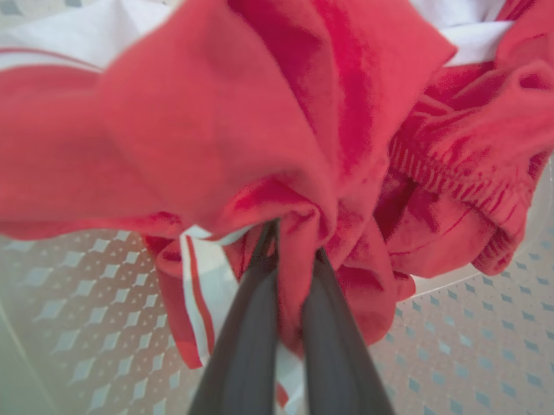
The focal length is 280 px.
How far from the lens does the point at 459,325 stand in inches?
6.25

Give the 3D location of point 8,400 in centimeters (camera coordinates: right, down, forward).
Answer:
(-8.3, 6.0, 8.7)

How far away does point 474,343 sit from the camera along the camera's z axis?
146 mm

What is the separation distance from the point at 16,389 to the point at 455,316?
0.21 m

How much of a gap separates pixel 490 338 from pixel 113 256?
0.20m

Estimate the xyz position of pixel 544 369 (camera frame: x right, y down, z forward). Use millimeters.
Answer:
(126, 77, 120)

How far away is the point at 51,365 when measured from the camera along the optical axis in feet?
0.34

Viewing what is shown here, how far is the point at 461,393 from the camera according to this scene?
128 mm

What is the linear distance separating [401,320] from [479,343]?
0.04 metres

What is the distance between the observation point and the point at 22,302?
9.9cm

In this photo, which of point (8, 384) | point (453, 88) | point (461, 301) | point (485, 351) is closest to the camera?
point (8, 384)

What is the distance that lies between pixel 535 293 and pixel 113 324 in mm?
227

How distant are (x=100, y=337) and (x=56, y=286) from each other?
0.03 metres

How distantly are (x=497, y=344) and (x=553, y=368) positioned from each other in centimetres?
2.5

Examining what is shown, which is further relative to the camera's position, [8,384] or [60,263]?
[60,263]

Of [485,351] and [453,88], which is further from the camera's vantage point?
[485,351]

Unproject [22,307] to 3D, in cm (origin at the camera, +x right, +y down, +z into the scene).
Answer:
(-8.7, 3.4, 9.9)

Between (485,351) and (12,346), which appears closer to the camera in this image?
(12,346)

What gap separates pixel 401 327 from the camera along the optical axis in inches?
6.72

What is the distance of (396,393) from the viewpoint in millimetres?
140

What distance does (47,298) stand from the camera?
0.11 metres

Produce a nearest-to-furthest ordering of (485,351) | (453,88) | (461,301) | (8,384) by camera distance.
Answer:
(8,384) < (453,88) < (485,351) < (461,301)

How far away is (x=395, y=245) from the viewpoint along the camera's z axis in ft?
0.43
